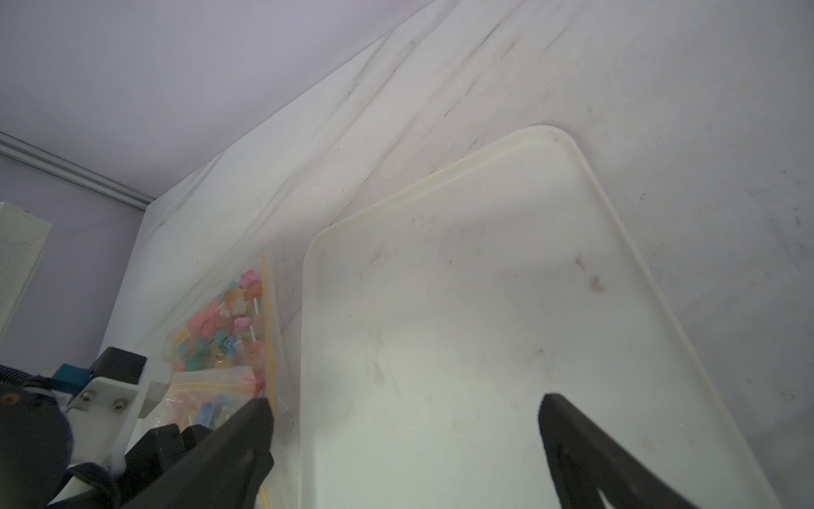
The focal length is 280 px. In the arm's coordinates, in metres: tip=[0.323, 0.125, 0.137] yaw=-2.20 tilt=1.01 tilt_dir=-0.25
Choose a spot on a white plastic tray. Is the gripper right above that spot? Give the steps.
White plastic tray: at (481, 297)
Going straight down, the gripper lands at: (493, 403)
Error right in the image ≈ 0.000 m
Error up in the image ≈ 0.067 m
Image right, in the arm's axes = (cos(yaw), sin(yaw)) = (cos(-2.20), sin(-2.20)) = (-0.589, -0.808)
Image up, in the arm's axes = (-sin(yaw), cos(yaw)) = (0.808, -0.589)
Move = error right × image right + error up × image up = 0.000 × (-0.589, -0.808) + 0.067 × (0.808, -0.589) = (0.054, -0.039) m
New position = tip + move = (0.323, 0.125) + (0.054, -0.039) = (0.377, 0.086) m
Distance to move = √(0.054² + (-0.039)²) = 0.067 m
Lined up (within 0.02 m)? 0.067 ≥ 0.02, so no
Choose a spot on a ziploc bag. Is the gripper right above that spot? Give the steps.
Ziploc bag: at (230, 334)
Going straight down, the gripper lands at: (493, 403)
Error right in the image ≈ -0.290 m
Error up in the image ≈ 0.061 m
Image right, in the arm's axes = (cos(yaw), sin(yaw)) = (cos(-2.20), sin(-2.20)) = (-0.589, -0.808)
Image up, in the arm's axes = (-sin(yaw), cos(yaw)) = (0.808, -0.589)
Move = error right × image right + error up × image up = -0.290 × (-0.589, -0.808) + 0.061 × (0.808, -0.589) = (0.220, 0.198) m
New position = tip + move = (0.323, 0.125) + (0.220, 0.198) = (0.543, 0.323) m
Distance to move = √(0.220² + 0.198²) = 0.296 m
Lined up (within 0.02 m)? 0.296 ≥ 0.02, so no
